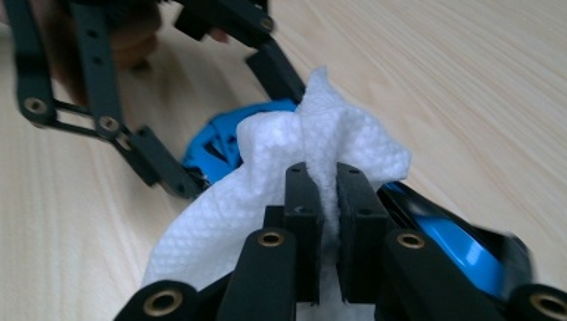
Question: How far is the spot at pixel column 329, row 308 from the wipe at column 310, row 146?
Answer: roughly 0.044 m

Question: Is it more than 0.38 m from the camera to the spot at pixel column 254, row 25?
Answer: nope

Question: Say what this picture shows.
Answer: A black gripper pinches a crumpled white wipe above a pale wood-grain surface, with blue and black objects and another black gripper nearby.

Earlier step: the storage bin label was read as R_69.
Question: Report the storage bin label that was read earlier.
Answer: R_69

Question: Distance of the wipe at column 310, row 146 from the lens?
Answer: roughly 0.095 m

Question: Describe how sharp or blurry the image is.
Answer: The image is somewhat soft, with blur on the gripper at the upper left and the object at the right edge.

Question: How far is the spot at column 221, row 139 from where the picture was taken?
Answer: roughly 0.153 m

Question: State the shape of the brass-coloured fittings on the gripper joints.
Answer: Round, ring-like

